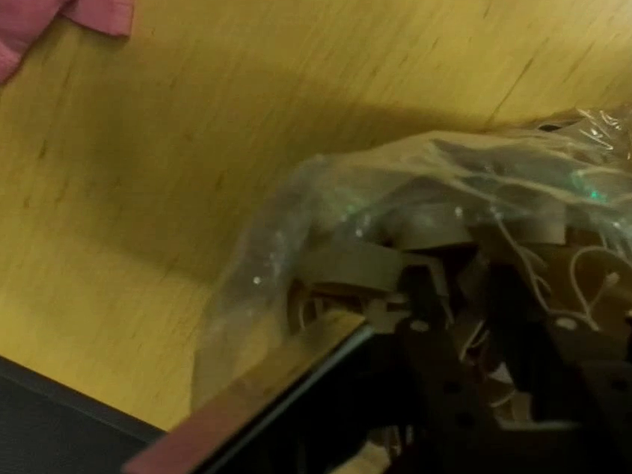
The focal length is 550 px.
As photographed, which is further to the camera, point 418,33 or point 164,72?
point 164,72

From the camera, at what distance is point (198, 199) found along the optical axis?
0.323m

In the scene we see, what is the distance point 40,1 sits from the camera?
28.1 centimetres

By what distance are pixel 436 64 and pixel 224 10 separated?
0.349 feet

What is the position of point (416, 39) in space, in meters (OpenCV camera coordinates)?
(0.049, -0.096, 0.264)

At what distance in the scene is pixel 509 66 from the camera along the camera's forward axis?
26.1 cm

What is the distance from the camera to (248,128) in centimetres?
29.9

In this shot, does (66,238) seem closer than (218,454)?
No

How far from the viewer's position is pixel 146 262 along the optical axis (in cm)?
34.7

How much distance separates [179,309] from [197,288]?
2.1 cm

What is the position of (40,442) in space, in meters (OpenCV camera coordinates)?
(-0.203, 0.153, 0.426)

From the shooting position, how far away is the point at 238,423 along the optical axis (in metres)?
0.093

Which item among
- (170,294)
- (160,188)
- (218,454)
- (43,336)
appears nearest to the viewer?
(218,454)

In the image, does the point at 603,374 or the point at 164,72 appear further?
the point at 164,72

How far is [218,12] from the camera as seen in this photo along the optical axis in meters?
0.276

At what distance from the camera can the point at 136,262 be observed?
34.9cm

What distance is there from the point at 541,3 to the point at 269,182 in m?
0.164

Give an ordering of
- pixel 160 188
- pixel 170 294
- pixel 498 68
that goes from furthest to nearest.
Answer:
1. pixel 170 294
2. pixel 160 188
3. pixel 498 68

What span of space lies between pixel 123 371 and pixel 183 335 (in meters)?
0.057

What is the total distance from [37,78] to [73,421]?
0.248 metres

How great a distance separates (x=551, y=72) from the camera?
0.258 meters

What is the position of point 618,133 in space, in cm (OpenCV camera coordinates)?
(14.9, -5.1, 25.9)

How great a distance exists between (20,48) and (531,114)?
0.860ft
